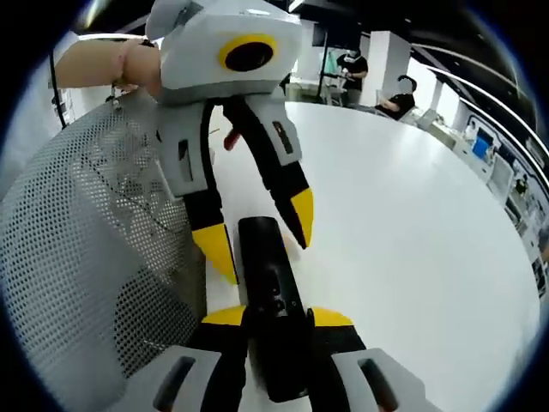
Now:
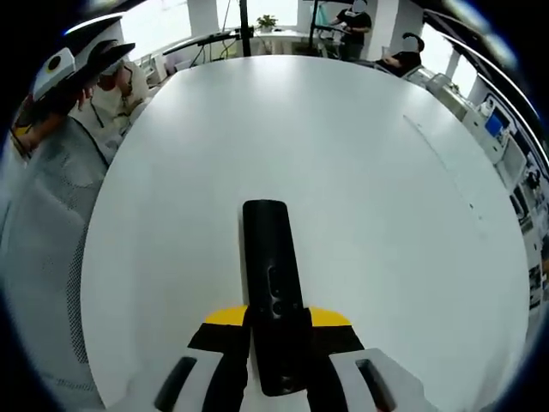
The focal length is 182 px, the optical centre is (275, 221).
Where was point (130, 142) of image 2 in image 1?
[230, 161]
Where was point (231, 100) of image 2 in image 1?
[328, 145]
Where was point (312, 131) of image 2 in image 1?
[403, 180]
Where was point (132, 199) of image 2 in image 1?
hidden
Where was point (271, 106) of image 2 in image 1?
[365, 156]
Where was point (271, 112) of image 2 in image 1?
[369, 161]
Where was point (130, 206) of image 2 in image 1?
hidden
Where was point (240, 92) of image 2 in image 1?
[328, 138]
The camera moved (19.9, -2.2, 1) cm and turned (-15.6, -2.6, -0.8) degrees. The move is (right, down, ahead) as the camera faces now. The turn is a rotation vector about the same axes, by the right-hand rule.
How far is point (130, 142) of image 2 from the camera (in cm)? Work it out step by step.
Same point in image 1: (230, 161)
Lens distortion: too large to triangulate
Depth: about 22.1 cm
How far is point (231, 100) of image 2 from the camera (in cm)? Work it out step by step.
Same point in image 1: (328, 145)
Lens distortion: too large to triangulate
Depth: about 25.9 cm
